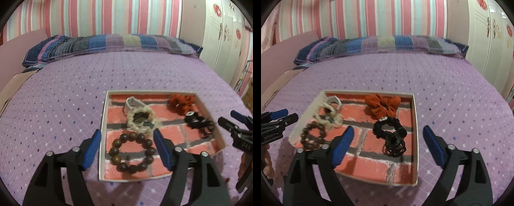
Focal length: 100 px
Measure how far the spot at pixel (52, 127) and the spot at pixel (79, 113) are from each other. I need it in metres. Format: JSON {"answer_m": 0.099}
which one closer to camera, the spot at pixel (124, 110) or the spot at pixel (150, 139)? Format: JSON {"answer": "spot at pixel (150, 139)"}
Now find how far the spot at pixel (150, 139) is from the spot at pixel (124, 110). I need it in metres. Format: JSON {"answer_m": 0.111}
